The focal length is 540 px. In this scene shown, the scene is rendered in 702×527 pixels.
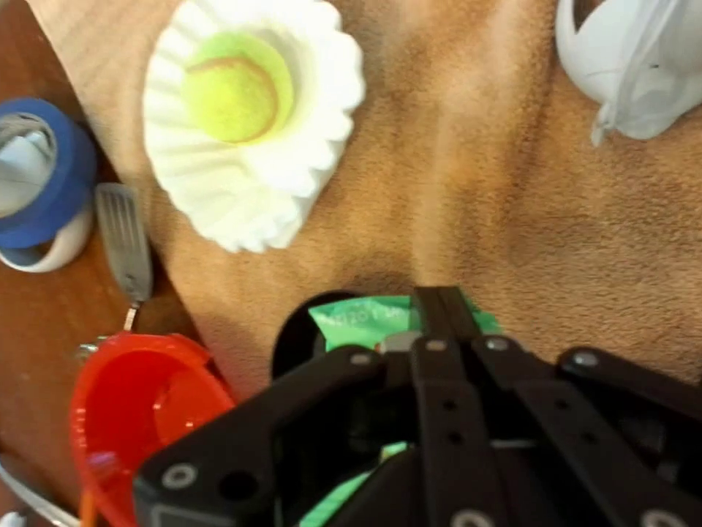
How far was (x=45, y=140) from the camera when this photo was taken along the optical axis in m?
0.378

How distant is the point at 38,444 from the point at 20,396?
0.144 feet

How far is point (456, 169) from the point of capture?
0.976ft

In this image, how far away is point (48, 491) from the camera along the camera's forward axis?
44.8 cm

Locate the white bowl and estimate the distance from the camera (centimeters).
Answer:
(258, 186), 34.7 centimeters

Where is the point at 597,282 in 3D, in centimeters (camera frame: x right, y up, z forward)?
(13.1, -1.0, 29.0)

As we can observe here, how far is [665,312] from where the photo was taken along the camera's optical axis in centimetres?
28.0

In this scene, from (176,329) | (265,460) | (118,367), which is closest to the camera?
(265,460)

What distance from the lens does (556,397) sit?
101 millimetres

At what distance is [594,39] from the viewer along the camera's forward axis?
249 mm

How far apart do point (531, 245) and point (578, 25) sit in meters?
0.112

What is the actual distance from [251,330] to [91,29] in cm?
25.4

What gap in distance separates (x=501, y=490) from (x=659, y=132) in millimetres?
234

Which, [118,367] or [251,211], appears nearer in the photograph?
[251,211]

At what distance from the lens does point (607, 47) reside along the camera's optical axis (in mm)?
245

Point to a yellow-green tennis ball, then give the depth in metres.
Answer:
(240,88), 0.294 metres

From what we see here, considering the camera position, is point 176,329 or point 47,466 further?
point 47,466

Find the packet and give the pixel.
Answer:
(357, 323)

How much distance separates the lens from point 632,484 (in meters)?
0.076

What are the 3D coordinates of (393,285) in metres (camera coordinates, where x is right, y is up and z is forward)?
(0.026, -0.013, 0.329)
